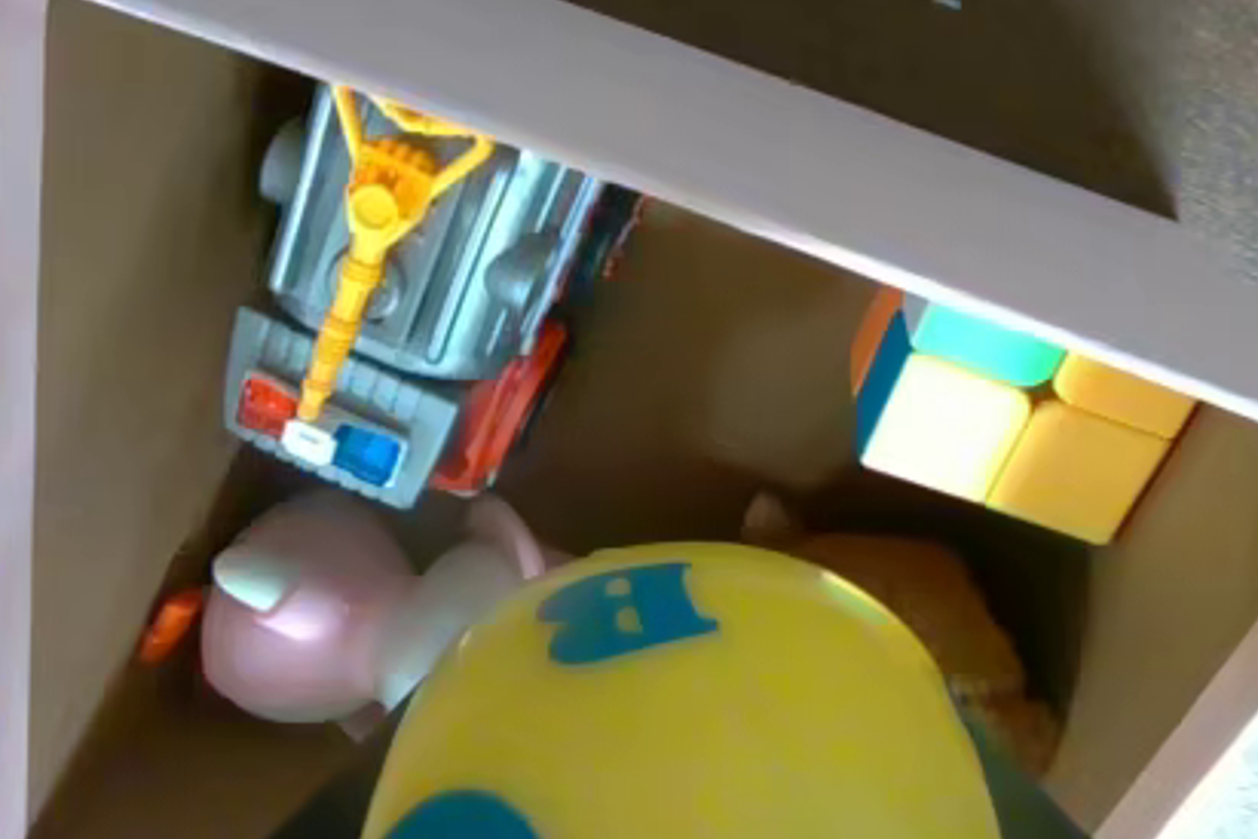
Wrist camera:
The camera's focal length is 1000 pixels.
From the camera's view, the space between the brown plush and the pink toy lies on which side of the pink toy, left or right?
right
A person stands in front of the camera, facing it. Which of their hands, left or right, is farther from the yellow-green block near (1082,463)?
right
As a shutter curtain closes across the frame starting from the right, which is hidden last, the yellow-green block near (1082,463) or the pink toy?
the pink toy
